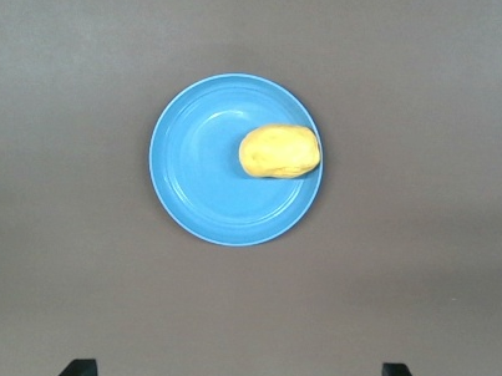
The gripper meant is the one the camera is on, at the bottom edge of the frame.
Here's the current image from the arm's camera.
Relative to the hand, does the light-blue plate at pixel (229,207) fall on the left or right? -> left
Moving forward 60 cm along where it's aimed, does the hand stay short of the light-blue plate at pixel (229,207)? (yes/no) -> no
